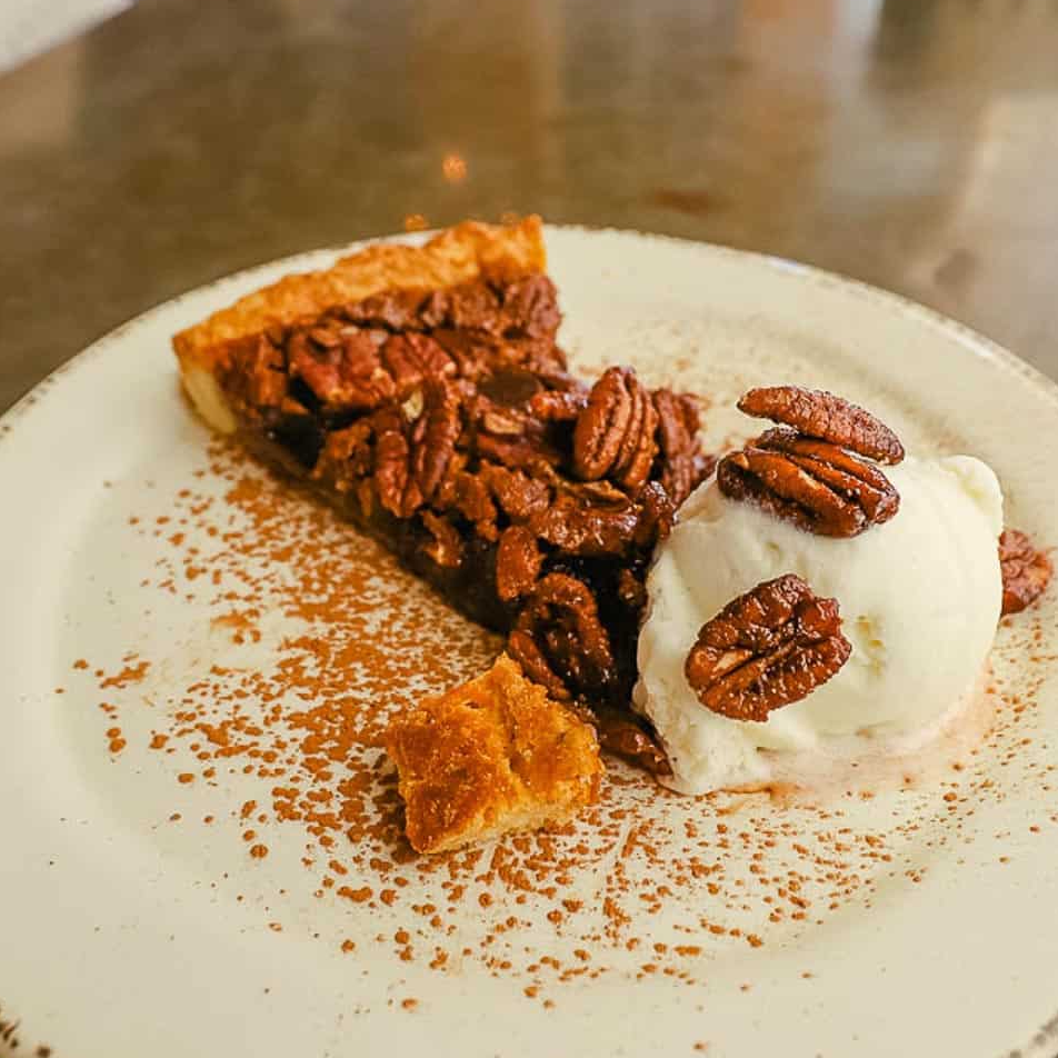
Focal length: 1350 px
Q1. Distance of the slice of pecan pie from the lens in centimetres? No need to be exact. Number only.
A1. 25

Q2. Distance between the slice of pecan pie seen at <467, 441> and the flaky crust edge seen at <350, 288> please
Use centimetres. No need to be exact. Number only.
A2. 6

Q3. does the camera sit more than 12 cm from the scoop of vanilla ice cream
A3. yep

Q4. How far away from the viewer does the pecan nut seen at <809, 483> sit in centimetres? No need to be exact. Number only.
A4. 20

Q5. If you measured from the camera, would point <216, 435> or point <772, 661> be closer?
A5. point <772, 661>

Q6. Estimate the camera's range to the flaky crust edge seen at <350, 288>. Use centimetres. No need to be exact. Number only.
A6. 28

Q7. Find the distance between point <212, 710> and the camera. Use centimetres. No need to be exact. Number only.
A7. 22

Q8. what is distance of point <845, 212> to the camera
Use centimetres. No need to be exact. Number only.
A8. 39

